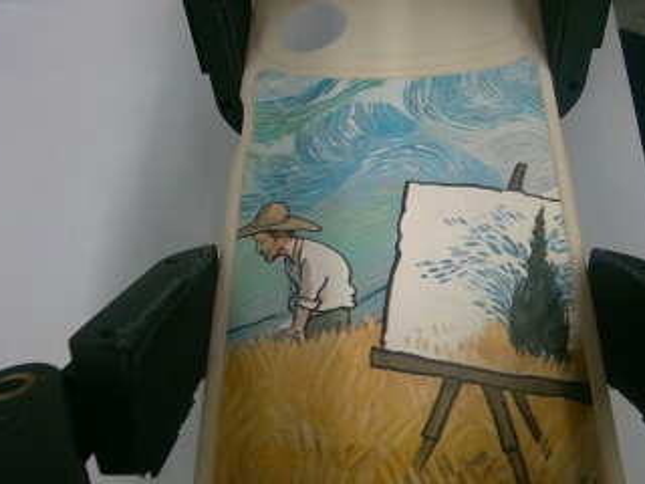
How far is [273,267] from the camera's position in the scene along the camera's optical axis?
81mm

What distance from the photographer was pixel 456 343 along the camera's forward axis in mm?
72

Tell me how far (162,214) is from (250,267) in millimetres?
169

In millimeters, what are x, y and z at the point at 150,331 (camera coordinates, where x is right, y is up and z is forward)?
(-25, -13, 65)

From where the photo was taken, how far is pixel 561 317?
0.238ft

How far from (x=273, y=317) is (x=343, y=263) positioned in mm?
16

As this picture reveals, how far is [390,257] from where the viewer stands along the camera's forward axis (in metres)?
0.078

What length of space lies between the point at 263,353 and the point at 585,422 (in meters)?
0.055

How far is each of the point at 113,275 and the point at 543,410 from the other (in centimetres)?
21.4

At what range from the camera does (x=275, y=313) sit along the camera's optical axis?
3.06 inches

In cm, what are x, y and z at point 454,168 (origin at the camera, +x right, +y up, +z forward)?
(2.6, 1.4, 8.3)

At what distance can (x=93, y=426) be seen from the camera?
0.211 ft

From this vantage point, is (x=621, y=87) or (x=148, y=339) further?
(x=621, y=87)

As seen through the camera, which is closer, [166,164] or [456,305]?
[456,305]

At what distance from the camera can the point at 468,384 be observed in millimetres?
70

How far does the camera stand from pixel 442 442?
6.7 cm

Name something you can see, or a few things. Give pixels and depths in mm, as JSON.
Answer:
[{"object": "case", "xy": [390, 251], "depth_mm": 79}]
